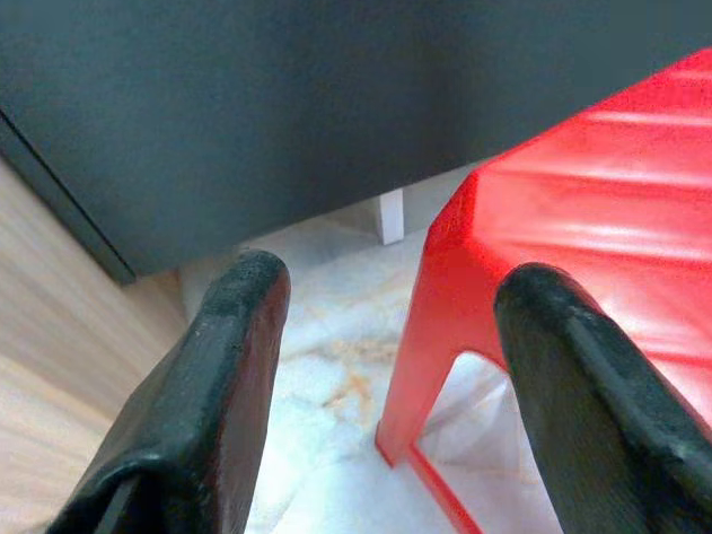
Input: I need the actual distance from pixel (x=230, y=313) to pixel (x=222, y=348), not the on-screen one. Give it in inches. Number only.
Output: 0.4
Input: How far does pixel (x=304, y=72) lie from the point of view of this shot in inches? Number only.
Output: 15.5
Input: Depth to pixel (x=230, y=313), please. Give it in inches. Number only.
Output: 2.9
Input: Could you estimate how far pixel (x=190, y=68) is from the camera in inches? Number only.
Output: 14.1
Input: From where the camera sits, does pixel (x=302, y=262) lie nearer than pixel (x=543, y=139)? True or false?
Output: false
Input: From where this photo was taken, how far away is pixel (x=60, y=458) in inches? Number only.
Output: 15.7
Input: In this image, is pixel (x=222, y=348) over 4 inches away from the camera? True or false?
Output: false
